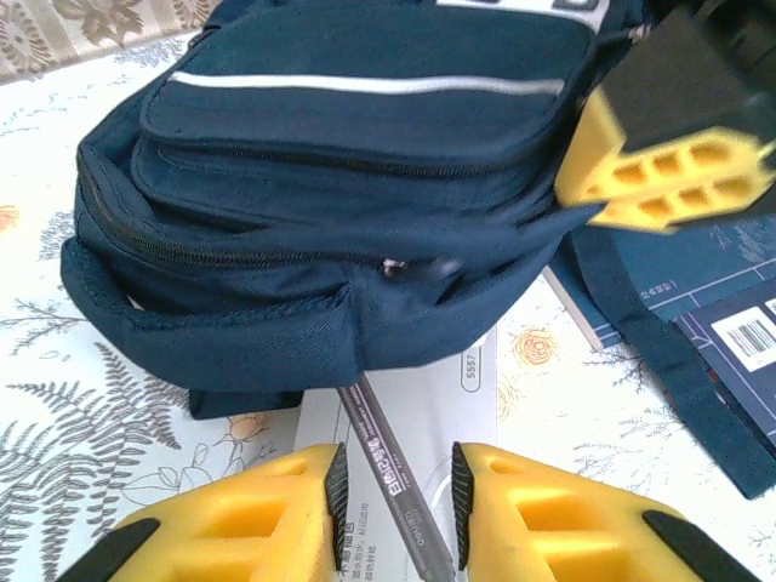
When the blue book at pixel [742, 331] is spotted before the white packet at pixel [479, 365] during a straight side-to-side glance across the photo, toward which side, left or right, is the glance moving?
Left
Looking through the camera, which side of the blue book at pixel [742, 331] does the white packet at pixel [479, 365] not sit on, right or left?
Right
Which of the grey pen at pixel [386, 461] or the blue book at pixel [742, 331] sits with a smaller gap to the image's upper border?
The blue book
